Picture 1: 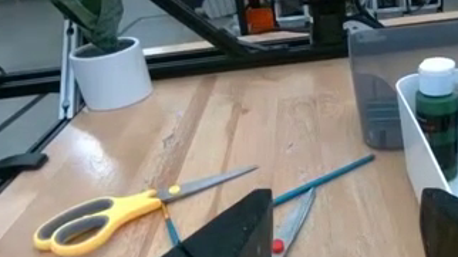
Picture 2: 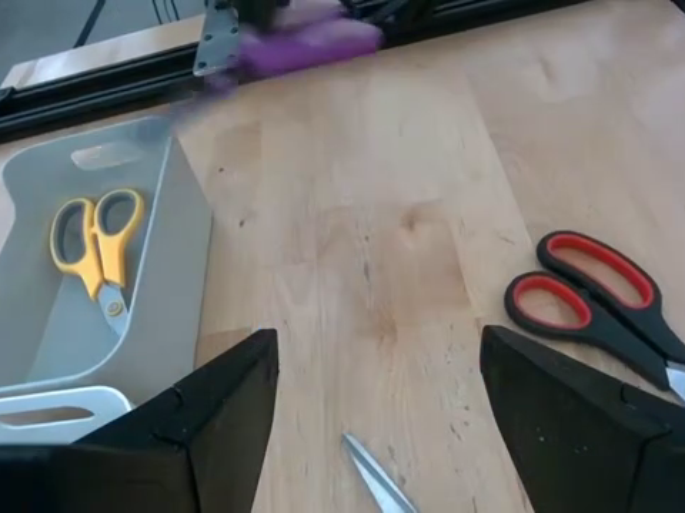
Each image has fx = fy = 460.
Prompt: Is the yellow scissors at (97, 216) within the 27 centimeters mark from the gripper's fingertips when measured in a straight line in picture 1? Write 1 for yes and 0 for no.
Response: 0

